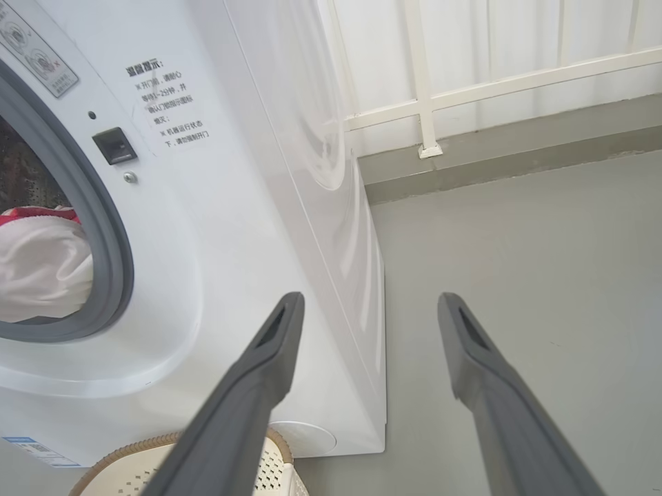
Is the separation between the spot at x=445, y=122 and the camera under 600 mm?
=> no
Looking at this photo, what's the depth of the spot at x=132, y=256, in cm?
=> 30 cm
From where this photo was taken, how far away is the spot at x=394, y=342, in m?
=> 0.60 m
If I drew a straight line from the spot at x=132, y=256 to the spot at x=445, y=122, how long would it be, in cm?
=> 103 cm
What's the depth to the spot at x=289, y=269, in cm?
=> 26 cm
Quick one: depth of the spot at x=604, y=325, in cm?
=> 49 cm
